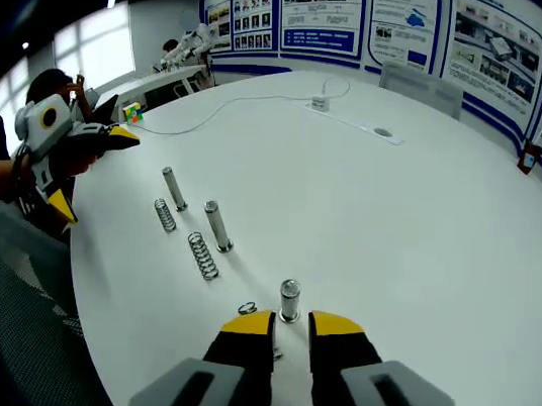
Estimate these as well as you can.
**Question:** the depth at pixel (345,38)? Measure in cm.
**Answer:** 162.7

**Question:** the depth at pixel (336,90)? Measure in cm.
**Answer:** 66.5

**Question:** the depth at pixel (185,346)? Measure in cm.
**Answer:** 13.5

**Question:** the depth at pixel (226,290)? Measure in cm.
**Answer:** 17.4

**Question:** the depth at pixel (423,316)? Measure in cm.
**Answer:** 13.4

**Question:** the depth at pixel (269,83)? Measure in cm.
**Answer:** 74.2

